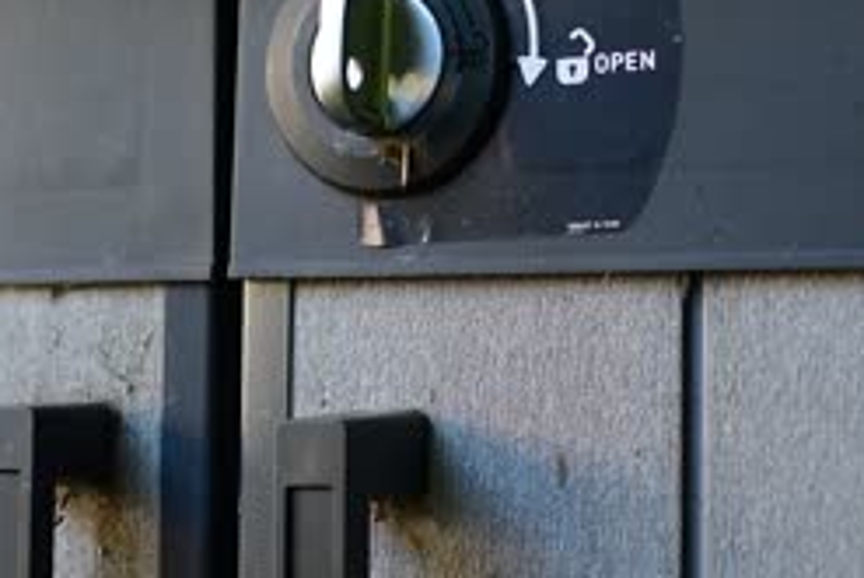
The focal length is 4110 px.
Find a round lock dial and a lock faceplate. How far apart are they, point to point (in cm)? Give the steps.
Round lock dial: at (386, 64), depth ~ 94.0 cm
Lock faceplate: at (501, 75), depth ~ 93.7 cm
Gap across the image ~ 2.6 cm
Depth gap = 94.0 - 93.7 = 0.3 cm
Distance = sqrt(gap across the image**2 + depth gap**2) = sqrt(2.6**2 + 0.3**2) = 2.6 cm
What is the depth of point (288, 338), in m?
0.95
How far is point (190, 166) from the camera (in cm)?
96.9
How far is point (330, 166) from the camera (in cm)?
94.7
